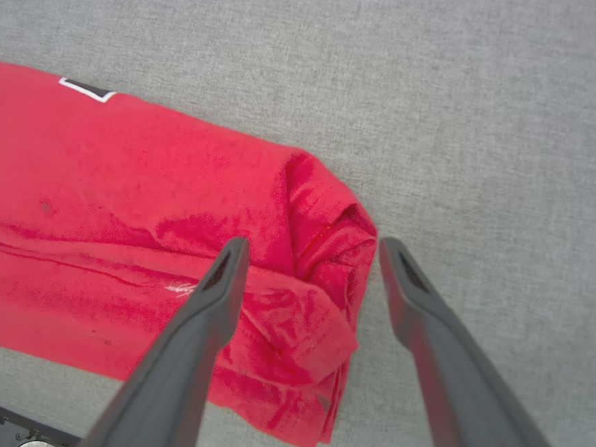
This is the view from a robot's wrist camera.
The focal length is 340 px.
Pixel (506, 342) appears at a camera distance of 15.0 cm.
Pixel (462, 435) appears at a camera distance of 5.7 cm.
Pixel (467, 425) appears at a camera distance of 5.8 cm.
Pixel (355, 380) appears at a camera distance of 15.7 cm.
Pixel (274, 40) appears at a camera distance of 17.9 cm.
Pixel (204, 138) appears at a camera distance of 15.8 cm.
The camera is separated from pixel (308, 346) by 14.4 cm.
